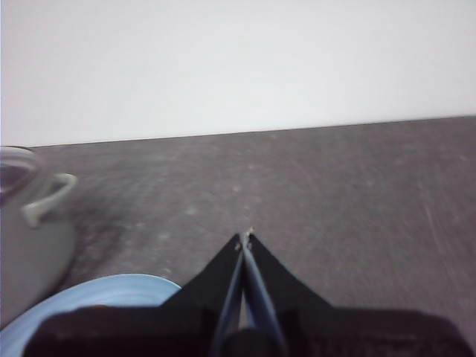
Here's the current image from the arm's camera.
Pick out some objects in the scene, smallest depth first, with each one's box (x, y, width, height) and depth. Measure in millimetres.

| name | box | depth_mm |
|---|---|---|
| gray pot | [0, 147, 77, 180] | 337 |
| light blue plate | [0, 274, 180, 83] | 356 |

